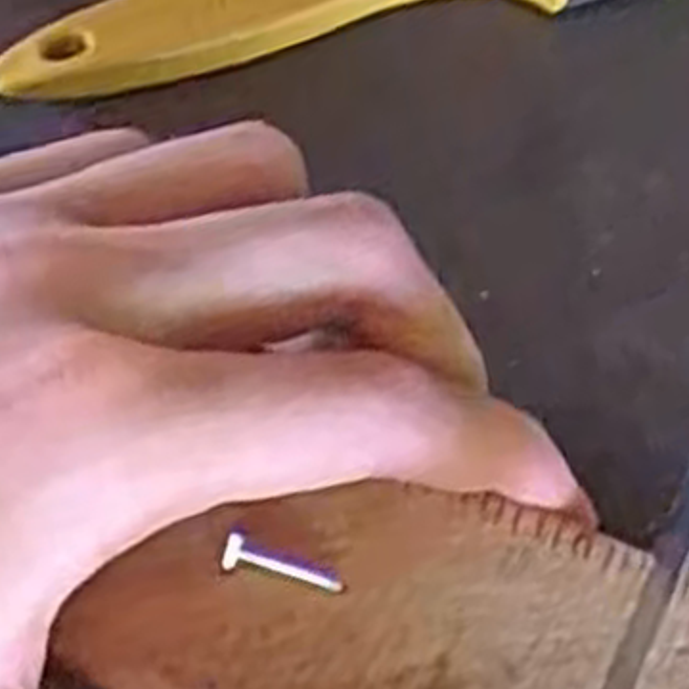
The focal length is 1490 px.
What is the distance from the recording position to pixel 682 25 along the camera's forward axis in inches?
12.54

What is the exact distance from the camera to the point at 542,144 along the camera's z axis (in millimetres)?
300

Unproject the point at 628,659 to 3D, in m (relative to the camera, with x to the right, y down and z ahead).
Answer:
(0.039, 0.043, 0.202)

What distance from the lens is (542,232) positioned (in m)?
0.28

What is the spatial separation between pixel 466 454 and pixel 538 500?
1.7 cm

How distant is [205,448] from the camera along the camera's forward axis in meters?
0.18

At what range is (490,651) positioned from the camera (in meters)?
0.20

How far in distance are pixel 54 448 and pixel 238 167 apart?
5.9cm

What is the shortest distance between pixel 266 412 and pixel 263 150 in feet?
0.15

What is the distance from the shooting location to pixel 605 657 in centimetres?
20.3

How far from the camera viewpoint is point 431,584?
0.679ft

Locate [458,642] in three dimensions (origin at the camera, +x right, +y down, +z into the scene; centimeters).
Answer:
(1.6, 4.1, 20.3)

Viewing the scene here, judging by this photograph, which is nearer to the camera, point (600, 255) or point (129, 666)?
point (129, 666)

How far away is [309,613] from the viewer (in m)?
0.20

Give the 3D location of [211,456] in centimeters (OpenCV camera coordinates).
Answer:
(-1.6, 1.4, 18.2)

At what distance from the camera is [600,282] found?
0.28m

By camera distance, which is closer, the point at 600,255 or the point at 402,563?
the point at 402,563

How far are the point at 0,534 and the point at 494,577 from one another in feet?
0.24

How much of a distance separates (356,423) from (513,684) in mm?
42

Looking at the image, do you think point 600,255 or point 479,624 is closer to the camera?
point 479,624
